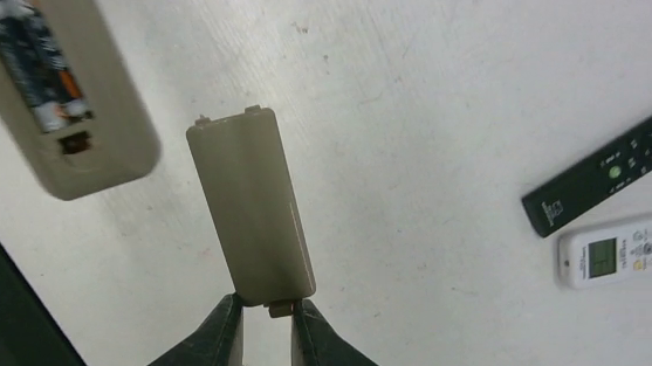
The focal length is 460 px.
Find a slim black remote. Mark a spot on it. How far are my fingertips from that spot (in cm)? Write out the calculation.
Where the fingertips would meet: at (265, 304), depth ≈ 14.9 cm
Slim black remote: at (583, 186), depth ≈ 36.5 cm
Ahead = object depth - fingertip depth = 36.5 - 14.9 = 21.6 cm
Right of the fingertips ≈ 25.0 cm
Down from the fingertips ≈ -6.7 cm
Distance = √(ahead² + right² + down²) = √(21.6² + 25.0² + (-6.7)²) = 33.7 cm
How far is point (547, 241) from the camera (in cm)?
38.5
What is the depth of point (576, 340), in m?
0.41
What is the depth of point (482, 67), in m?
0.35
